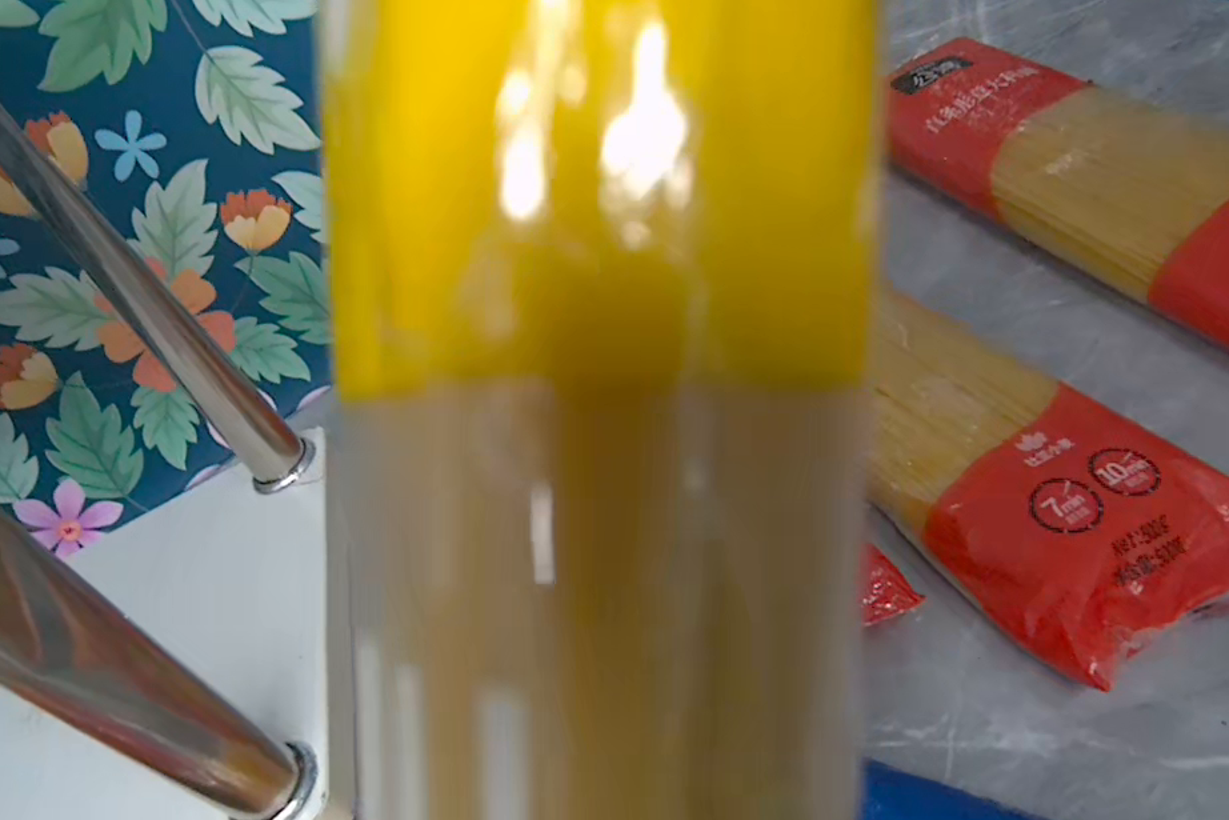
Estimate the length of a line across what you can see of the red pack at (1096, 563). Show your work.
True size ≈ 8.2 cm
Opposite edges: (1030, 649), (1183, 452)
Size in the image = √((1183 - 1030)² + (649 - 452)²) = 249 px
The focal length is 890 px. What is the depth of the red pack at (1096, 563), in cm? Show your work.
Depth = focal length · true size / size in the image = 890 · 8.2 / 249 = 29.3 cm
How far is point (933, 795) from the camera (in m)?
0.240
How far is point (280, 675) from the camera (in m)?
0.311
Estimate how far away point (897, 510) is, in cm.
32.2
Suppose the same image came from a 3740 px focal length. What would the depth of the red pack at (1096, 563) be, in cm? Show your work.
Depth = focal length · true size / size in the image = 3740 · 8.2 / 249 = 123.2 cm
